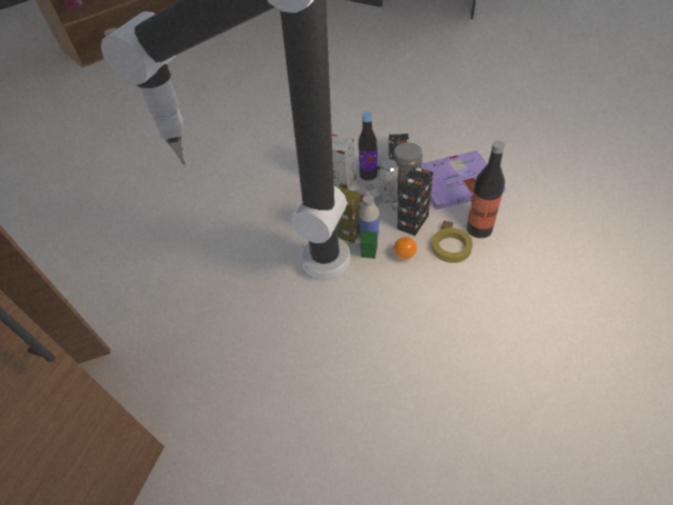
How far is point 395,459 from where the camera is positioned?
970mm

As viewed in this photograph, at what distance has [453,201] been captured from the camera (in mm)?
1423

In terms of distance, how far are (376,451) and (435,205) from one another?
744 millimetres

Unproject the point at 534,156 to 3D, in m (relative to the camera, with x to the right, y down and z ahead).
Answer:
(0.666, -0.323, 1.561)

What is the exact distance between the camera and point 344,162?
56.01 inches

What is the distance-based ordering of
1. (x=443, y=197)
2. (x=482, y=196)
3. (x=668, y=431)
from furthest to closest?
(x=443, y=197) → (x=482, y=196) → (x=668, y=431)

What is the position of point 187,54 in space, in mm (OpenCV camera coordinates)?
(-701, -937, 2222)

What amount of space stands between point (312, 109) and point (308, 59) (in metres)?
0.103

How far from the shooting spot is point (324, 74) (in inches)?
34.23

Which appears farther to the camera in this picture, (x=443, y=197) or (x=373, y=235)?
(x=443, y=197)

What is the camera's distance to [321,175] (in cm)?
104.2

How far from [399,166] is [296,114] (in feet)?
1.782

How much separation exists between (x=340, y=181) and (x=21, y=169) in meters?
1.182

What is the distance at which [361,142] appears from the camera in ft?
4.728

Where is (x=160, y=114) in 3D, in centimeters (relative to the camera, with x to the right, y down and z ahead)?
(-40.6, -32.0, 108.8)

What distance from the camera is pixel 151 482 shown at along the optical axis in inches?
38.50

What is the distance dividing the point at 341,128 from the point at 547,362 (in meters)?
1.082

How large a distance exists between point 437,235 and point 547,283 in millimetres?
315

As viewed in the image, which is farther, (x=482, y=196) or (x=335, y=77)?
(x=335, y=77)

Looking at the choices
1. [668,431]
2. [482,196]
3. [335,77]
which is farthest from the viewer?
[335,77]

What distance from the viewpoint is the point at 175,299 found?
1283mm

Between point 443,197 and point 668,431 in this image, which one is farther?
point 443,197

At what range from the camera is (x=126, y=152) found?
68.69 inches
